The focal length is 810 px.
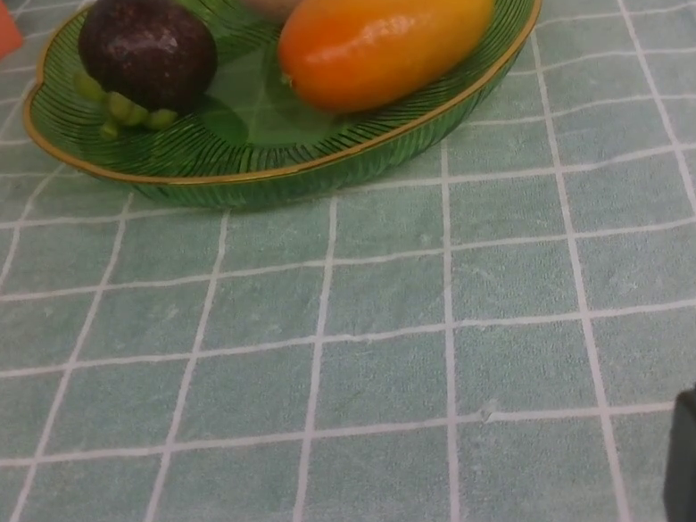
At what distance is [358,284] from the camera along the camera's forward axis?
312 mm

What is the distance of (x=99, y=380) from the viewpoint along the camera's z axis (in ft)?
1.009

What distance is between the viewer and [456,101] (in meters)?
0.317

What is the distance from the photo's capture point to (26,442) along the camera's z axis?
0.965ft

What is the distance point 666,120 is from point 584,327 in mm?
121

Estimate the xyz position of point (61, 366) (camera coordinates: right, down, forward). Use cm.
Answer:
(-10.8, 4.0, 31.7)

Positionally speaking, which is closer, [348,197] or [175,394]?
[175,394]

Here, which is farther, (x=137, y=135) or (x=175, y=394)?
(x=137, y=135)

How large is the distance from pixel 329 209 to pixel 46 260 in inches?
4.98

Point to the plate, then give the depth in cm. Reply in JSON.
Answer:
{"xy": [250, 178], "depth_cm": 31.1}

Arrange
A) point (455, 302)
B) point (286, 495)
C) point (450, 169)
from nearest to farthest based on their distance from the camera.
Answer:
point (286, 495) → point (455, 302) → point (450, 169)

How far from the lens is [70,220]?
1.253 feet

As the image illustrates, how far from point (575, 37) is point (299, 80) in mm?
143

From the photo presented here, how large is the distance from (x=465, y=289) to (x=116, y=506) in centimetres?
13.9

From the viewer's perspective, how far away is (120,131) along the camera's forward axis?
1.362 ft

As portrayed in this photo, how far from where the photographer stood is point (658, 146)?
1.077 ft

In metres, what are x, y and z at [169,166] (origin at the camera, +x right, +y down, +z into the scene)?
(-0.085, -0.046, 0.397)

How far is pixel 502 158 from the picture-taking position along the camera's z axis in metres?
0.347
